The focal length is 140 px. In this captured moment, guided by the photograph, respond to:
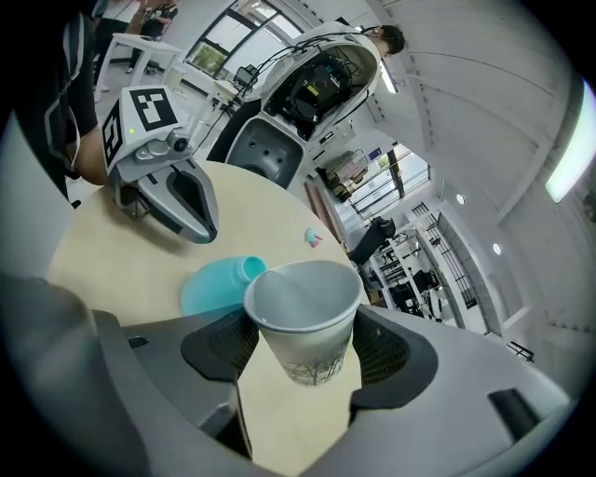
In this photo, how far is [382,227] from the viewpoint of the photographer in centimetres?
131.3

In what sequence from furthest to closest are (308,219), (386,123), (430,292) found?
(386,123) → (430,292) → (308,219)

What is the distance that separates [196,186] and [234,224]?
0.136 metres

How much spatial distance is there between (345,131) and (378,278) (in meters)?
3.477

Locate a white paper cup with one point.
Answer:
(305, 322)

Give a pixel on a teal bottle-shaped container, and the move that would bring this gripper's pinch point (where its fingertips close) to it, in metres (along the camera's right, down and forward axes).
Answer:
(215,285), offset (-0.079, -0.006, 0.014)

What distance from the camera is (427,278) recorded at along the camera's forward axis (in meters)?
2.131

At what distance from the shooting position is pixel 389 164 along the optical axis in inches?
178.63

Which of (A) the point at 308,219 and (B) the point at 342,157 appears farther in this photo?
(B) the point at 342,157

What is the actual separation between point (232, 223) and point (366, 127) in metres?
4.890

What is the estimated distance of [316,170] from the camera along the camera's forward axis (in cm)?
424.2

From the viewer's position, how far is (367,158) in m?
4.184

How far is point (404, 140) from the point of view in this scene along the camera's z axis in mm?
2574

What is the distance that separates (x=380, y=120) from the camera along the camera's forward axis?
10.131ft

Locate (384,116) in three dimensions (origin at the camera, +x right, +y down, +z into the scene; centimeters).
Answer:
(222.0, -333.9, 285.1)

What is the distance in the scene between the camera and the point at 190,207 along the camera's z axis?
13.3cm

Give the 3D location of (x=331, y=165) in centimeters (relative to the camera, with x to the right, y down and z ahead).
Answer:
(90.5, -232.2, 418.6)

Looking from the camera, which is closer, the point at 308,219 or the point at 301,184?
the point at 308,219

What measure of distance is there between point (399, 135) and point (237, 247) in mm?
4376
